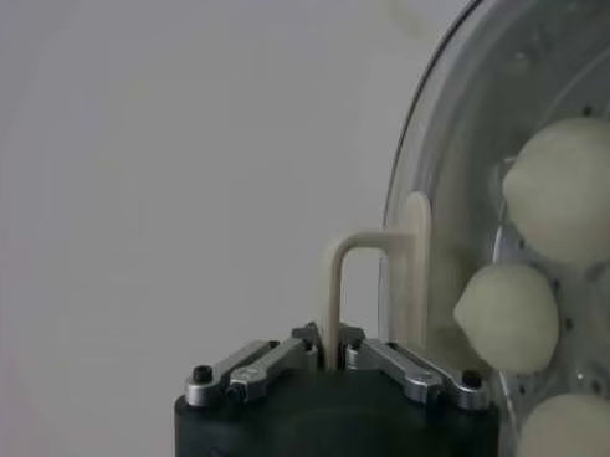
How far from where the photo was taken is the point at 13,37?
508 millimetres

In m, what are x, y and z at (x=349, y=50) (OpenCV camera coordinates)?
(0.058, -0.230, 0.528)

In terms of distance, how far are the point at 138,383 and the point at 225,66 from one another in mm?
409

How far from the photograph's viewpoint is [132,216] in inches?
20.02

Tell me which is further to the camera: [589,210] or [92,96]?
[92,96]

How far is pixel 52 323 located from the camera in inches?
19.72

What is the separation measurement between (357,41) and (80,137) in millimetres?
371

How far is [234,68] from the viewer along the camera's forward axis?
0.52 metres

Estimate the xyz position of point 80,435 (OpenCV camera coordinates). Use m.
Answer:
(-0.274, 0.252, 0.496)

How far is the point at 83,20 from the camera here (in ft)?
1.68

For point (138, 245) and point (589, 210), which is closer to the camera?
point (589, 210)

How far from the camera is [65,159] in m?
0.51

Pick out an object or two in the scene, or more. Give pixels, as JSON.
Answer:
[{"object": "glass", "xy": [457, 149]}]

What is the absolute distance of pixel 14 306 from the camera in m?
0.50

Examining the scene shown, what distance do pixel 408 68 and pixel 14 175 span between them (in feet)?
1.69

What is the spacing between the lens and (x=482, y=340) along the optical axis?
260mm

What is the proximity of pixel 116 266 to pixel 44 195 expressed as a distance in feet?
0.41
